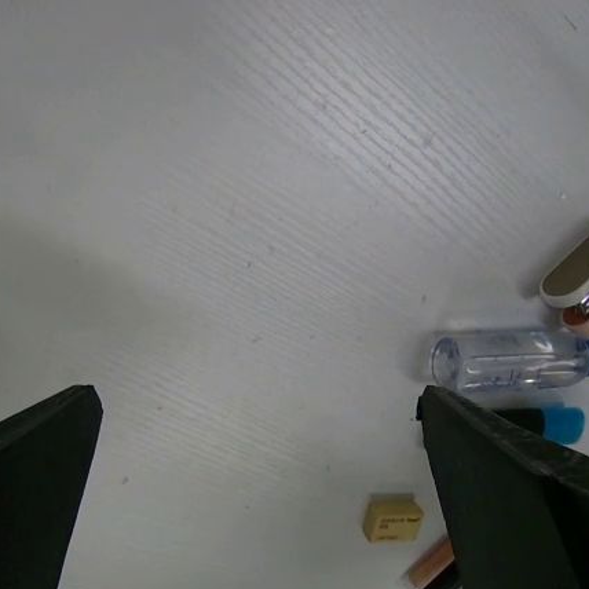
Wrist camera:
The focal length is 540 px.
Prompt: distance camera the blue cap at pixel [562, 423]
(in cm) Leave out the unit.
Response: 33.0

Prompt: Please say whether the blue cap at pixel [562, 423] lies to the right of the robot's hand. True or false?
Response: true

